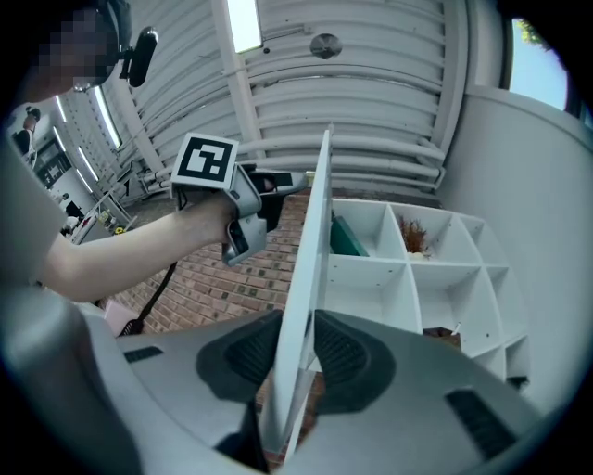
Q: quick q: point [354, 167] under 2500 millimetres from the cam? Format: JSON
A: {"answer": true}
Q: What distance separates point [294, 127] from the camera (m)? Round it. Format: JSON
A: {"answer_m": 1.19}
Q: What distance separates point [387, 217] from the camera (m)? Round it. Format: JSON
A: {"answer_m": 0.57}
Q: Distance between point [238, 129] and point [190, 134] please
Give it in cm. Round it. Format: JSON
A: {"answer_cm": 170}
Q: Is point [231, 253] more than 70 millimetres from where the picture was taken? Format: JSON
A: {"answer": true}
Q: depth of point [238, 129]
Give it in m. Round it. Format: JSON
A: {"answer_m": 1.27}
